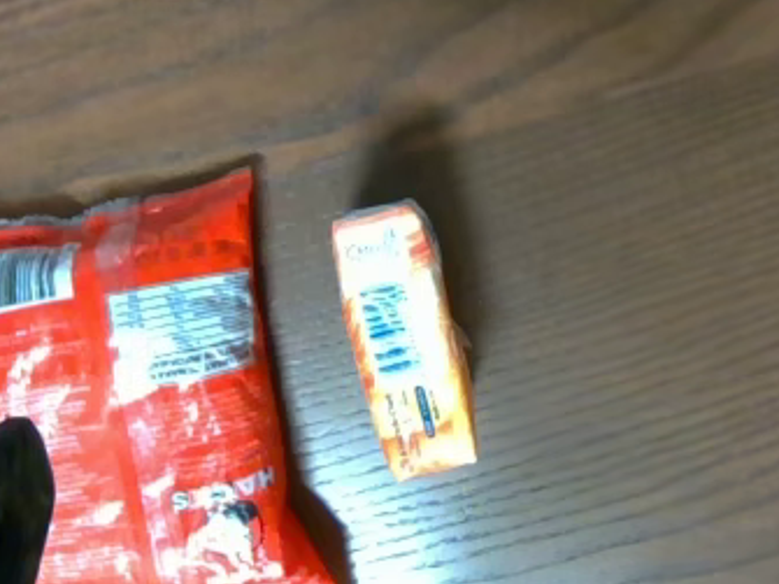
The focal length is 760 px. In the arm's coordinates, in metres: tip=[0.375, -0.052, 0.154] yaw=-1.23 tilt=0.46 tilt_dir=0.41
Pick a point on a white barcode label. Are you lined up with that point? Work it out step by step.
White barcode label: at (5, 280)
Going straight down, the gripper lands at: (425, 334)
Gap right in the image ≈ -0.132 m
Gap up in the image ≈ 0.012 m
Image right, in the arm's axes = (cos(yaw), sin(yaw)) = (cos(-1.23), sin(-1.23)) = (0.334, -0.942)
Image up, in the arm's axes = (-sin(yaw), cos(yaw)) = (0.942, 0.334)
Move = gap right × image right + gap up × image up = -0.132 × (0.334, -0.942) + 0.012 × (0.942, 0.334) = (-0.033, 0.128) m
Target = tip + move = (0.375, -0.052) + (-0.033, 0.128) = (0.342, 0.076) m
Distance to move = √((-0.033)² + 0.128²) = 0.132 m
Lined up (within 0.02 m)? 0.132 ≥ 0.02, so no
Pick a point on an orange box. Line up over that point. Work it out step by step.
Orange box: at (398, 317)
Going straight down, the gripper lands at: (425, 334)
Gap right in the image ≈ -0.007 m
Gap up in the image ≈ 0.005 m
Image right, in the arm's axes = (cos(yaw), sin(yaw)) = (cos(-1.23), sin(-1.23)) = (0.334, -0.942)
Image up, in the arm's axes = (-sin(yaw), cos(yaw)) = (0.942, 0.334)
Move = gap right × image right + gap up × image up = -0.007 × (0.334, -0.942) + 0.005 × (0.942, 0.334) = (0.002, 0.008) m
Target = tip + move = (0.375, -0.052) + (0.002, 0.008) = (0.377, -0.044) m
Distance to move = √(0.002² + 0.008²) = 0.008 m
Lined up already (within 0.02 m)? 0.008 < 0.02, so yes
